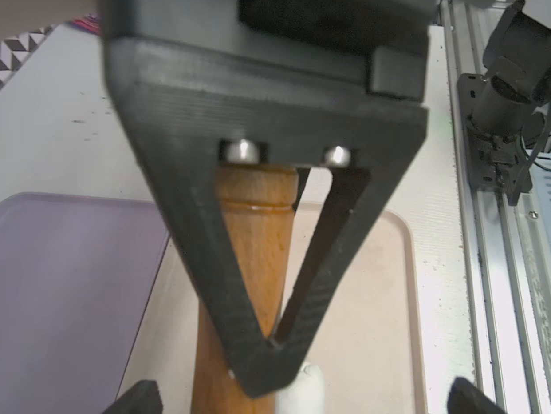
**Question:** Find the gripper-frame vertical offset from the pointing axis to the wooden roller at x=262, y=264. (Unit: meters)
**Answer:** The gripper should go 0.035 m up.

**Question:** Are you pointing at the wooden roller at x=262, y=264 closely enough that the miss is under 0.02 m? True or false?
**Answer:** False.

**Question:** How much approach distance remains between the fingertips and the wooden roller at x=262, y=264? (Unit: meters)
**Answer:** That'd be 0.006 m.

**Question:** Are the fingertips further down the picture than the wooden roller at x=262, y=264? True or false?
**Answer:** True.

